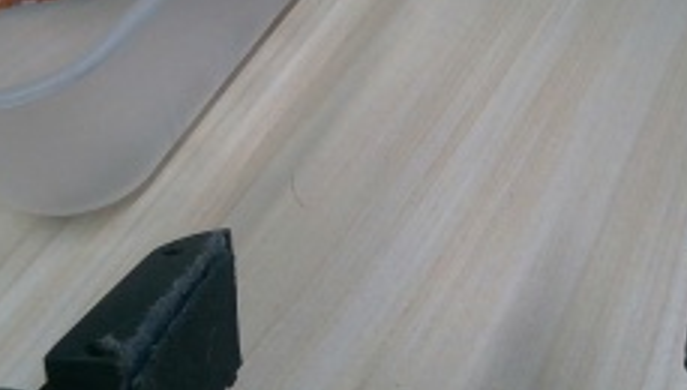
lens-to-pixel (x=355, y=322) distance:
147mm
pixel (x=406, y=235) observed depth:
160mm
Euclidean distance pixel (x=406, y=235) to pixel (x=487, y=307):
27mm
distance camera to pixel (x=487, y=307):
148mm
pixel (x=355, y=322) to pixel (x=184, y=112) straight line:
65mm
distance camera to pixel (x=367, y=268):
155mm
